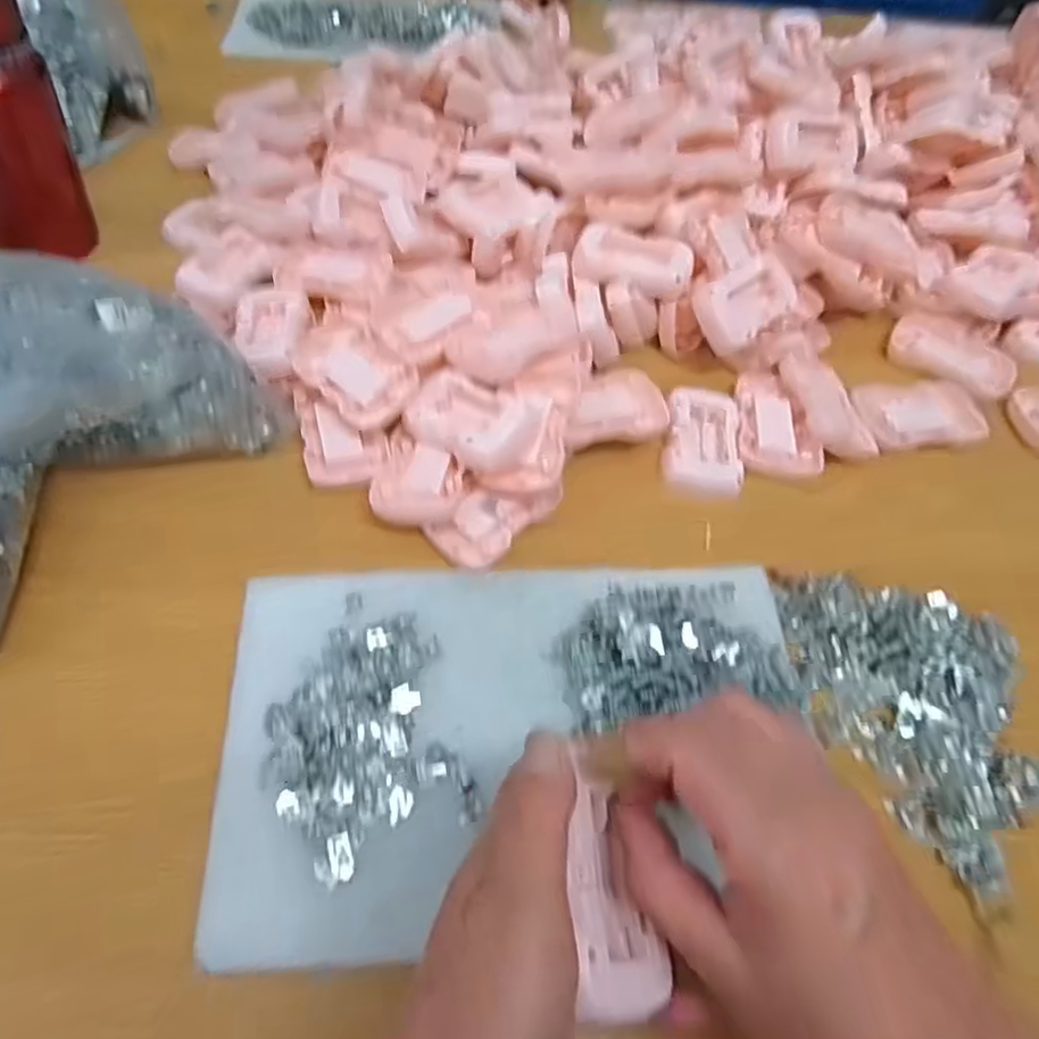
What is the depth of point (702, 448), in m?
0.525
